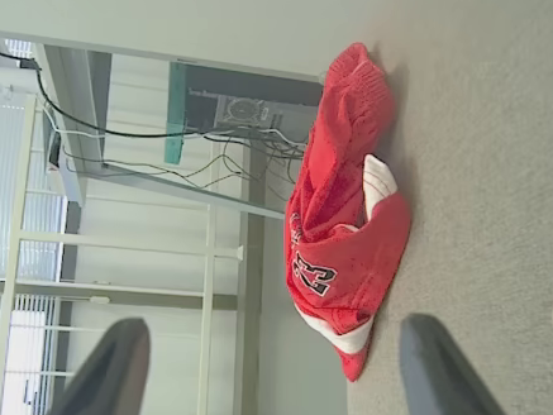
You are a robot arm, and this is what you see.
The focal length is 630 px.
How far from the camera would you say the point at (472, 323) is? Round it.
about 30 centimeters
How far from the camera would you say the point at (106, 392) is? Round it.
about 9 centimeters
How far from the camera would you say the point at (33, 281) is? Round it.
about 220 centimeters
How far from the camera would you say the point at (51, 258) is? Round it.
about 223 centimeters
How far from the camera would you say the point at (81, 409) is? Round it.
about 8 centimeters
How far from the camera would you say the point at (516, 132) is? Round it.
about 28 centimeters
